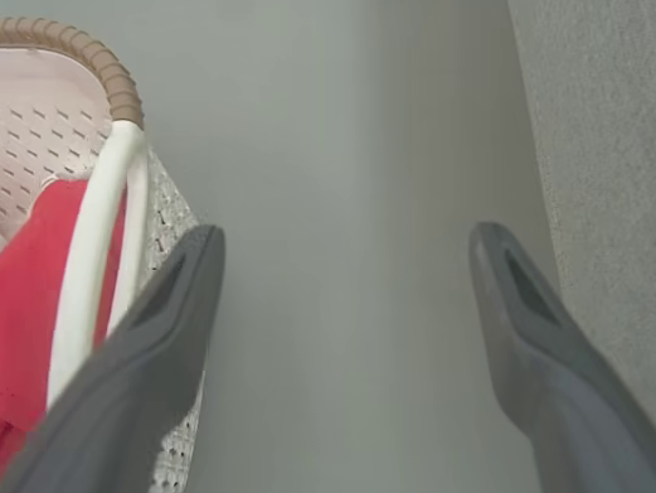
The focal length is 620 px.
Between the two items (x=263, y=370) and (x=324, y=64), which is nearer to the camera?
(x=263, y=370)

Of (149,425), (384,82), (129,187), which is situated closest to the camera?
(149,425)

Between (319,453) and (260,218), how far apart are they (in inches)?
5.85

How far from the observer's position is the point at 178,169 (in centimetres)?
42.2

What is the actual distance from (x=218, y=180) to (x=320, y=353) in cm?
13.7

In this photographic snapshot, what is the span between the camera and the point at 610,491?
6.1 centimetres

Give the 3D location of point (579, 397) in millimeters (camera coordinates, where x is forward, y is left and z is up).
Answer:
(71, -30, -18)

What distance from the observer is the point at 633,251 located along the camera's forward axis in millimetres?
153

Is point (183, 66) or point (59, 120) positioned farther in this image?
point (183, 66)

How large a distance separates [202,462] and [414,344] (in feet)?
0.443

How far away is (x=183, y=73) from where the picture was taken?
1.477 ft

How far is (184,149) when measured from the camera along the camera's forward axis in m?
0.426

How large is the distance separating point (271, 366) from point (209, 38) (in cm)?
25.2

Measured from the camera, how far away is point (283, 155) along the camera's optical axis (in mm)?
413

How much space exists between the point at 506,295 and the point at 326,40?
1.284 ft

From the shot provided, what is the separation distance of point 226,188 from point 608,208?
0.283 m

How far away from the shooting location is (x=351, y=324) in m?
0.363

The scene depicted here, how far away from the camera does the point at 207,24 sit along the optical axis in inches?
18.33

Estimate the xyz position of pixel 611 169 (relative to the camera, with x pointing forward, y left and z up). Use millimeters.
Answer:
(166, -80, 22)

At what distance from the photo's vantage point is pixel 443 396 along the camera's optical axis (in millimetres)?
340

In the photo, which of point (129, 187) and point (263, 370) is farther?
point (263, 370)

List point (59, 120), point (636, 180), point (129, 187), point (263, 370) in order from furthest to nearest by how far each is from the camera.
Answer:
point (263, 370)
point (59, 120)
point (129, 187)
point (636, 180)

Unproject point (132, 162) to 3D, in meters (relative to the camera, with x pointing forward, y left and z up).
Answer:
(0.208, 0.065, 0.028)
